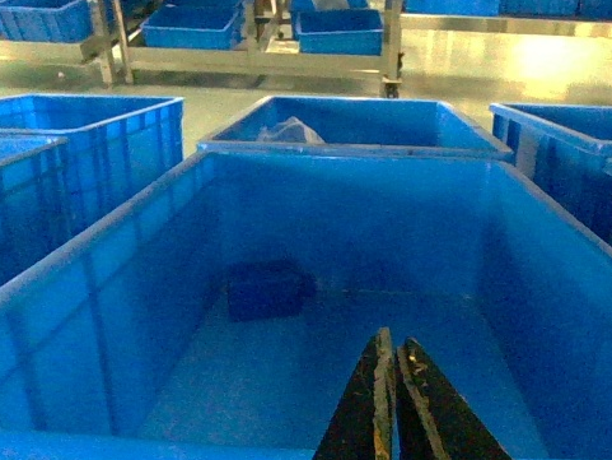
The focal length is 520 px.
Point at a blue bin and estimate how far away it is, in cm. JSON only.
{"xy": [414, 116], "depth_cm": 96.1}
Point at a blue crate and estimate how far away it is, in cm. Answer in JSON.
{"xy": [125, 140], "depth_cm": 74.5}
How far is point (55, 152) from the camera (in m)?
0.552
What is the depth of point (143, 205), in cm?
36.3
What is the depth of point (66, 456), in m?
0.145
